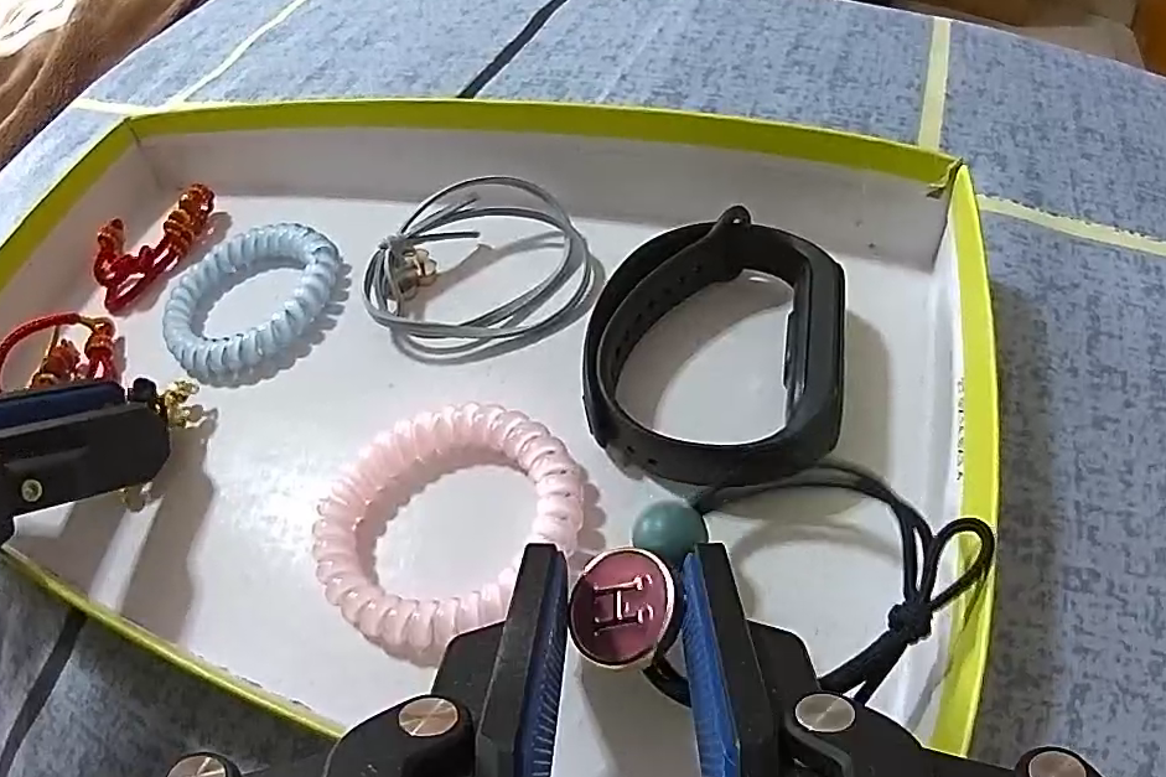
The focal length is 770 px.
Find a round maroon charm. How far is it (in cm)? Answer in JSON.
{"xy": [620, 606], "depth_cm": 11.1}
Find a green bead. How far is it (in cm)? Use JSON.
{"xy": [668, 528], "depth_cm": 12.7}
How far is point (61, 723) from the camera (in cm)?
12.6
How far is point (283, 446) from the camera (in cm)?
16.6
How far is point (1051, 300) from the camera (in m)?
0.172
